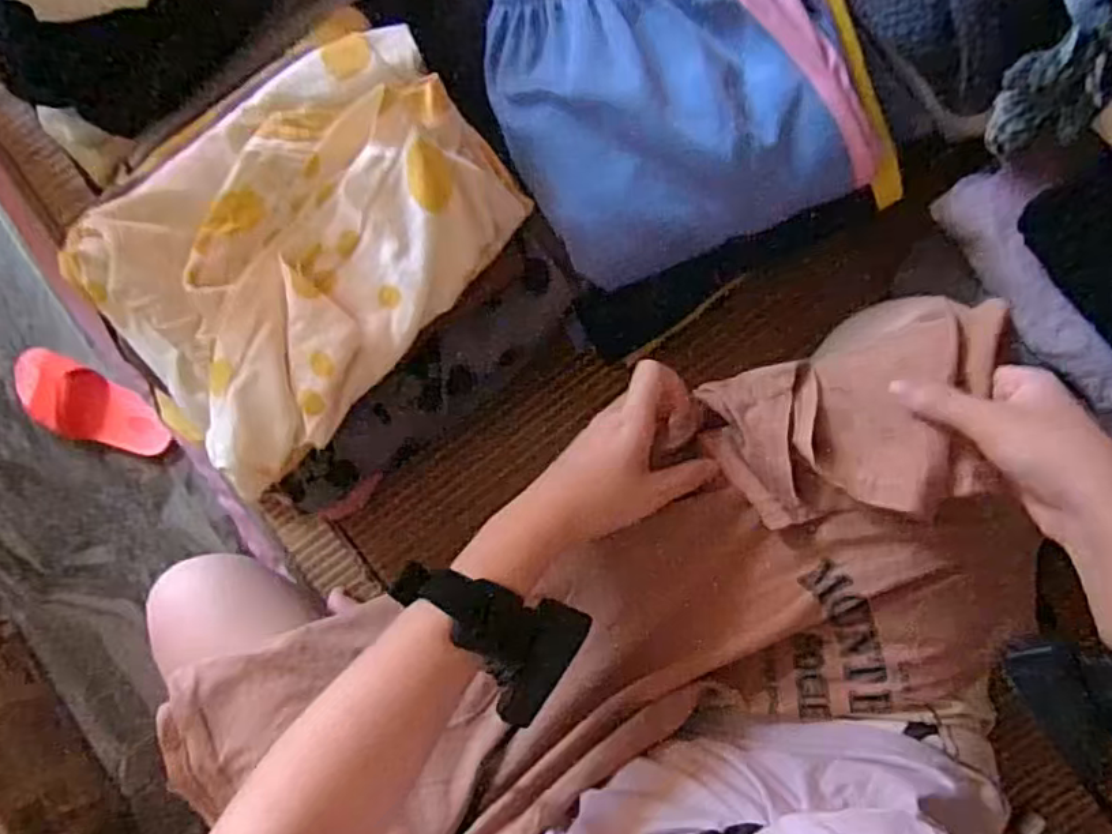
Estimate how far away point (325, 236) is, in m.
0.427
